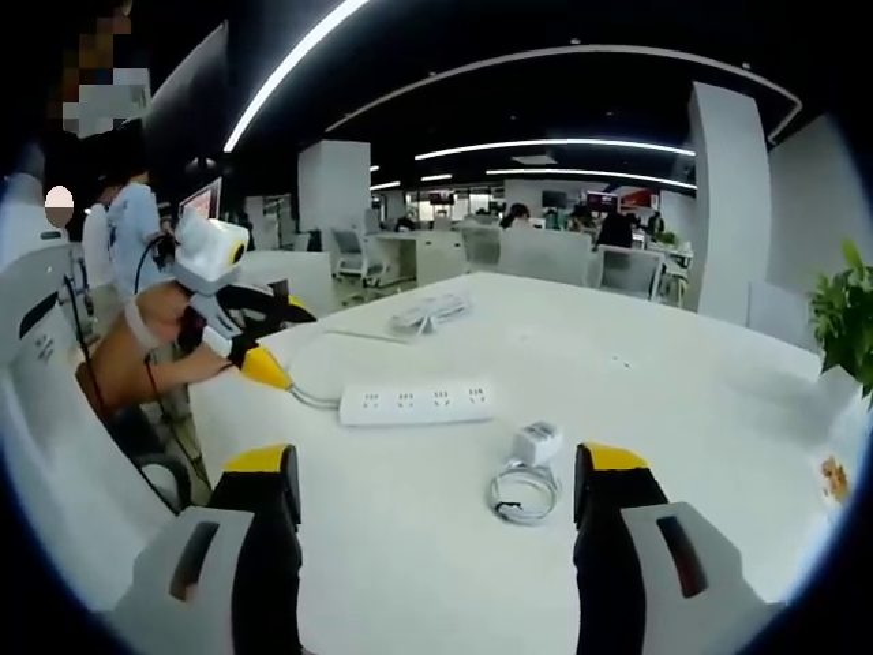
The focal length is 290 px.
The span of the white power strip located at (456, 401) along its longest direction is 19.5 cm.
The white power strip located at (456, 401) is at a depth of 35.0 cm.
